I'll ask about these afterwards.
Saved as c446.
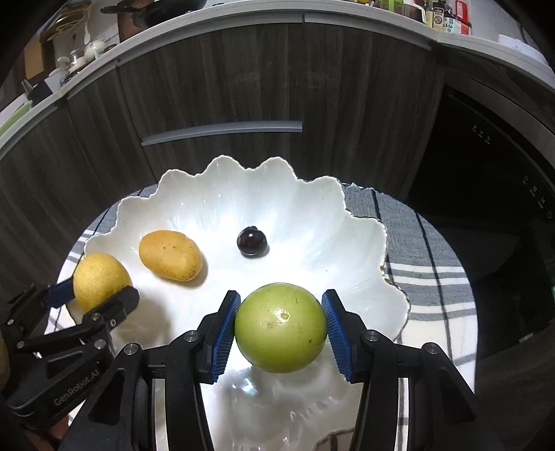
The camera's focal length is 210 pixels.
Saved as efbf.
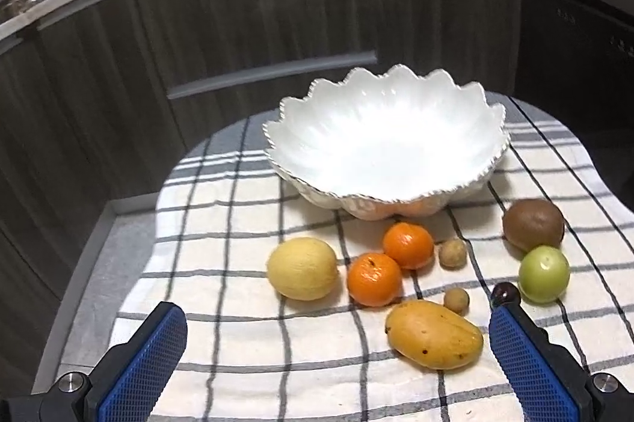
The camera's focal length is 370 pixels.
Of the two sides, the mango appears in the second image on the right.
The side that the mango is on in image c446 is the left.
